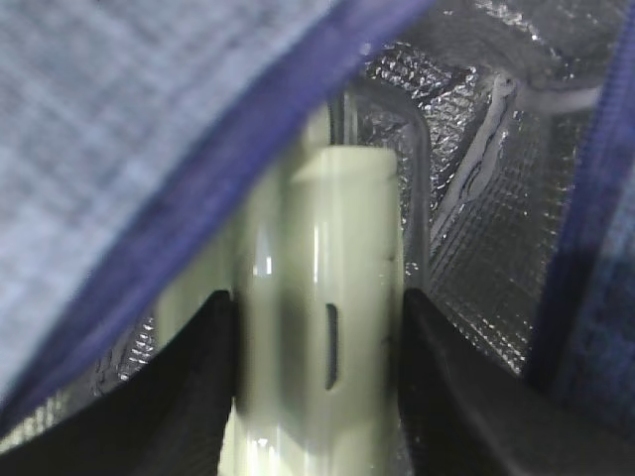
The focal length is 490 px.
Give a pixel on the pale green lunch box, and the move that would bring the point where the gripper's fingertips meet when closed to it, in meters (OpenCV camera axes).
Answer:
[322,327], offset (0.002, -0.006, -0.033)

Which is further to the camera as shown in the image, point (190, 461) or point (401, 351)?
point (401, 351)

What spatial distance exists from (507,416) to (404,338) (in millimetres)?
36

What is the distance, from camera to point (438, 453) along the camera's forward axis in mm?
82

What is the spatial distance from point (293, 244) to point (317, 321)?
0.60 inches

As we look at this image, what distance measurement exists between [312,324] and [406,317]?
0.02 m

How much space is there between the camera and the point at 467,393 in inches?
2.92

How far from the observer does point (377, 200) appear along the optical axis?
0.09m

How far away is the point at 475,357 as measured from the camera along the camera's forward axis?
8.5 centimetres

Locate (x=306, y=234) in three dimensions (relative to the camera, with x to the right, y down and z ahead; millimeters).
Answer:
(-3, 3, 90)

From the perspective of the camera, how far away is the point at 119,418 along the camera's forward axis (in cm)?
6.8

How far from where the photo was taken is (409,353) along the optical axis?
0.328 ft

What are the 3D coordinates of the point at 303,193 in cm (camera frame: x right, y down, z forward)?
(-0.3, -0.5, 8.9)

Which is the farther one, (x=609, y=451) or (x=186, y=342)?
(x=186, y=342)

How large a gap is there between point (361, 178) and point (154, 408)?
0.05 meters

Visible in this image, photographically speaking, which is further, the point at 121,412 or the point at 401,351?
the point at 401,351

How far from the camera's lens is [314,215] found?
0.09 m

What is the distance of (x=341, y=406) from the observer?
0.09 m
